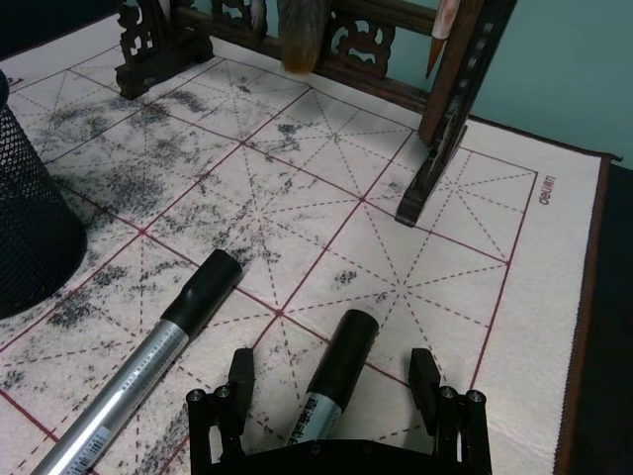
[request] Please report the distance between the lens and point <235, 185>. (Unit: metres) A rough figure will do.
[reply] ~0.26 m
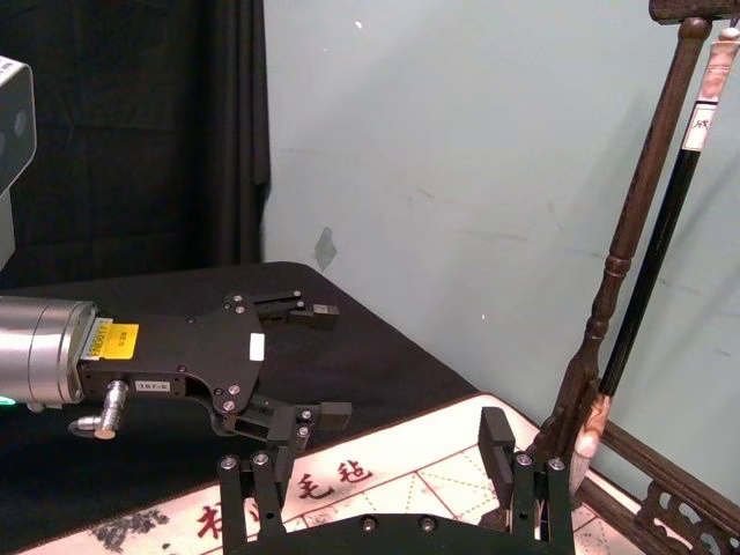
[request] Please report the distance between the lens and point <428, 74>. (Unit: metres) A rough figure will do.
[reply] ~0.52 m
